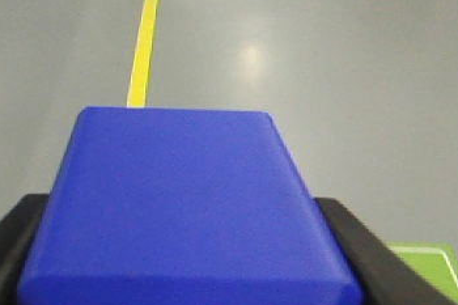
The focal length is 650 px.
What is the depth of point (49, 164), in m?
1.713
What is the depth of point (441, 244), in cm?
150.4
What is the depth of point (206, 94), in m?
2.043
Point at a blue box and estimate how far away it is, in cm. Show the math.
Pixel: (189, 287)
Opposite edges: (26, 263), (347, 263)
Apparent size = 347 - 26 = 321 px
Physical size ~ 4.5 cm
Distance = focal length * physical size / apparent size = 650 * 4.5 / 321 = 9.1 cm
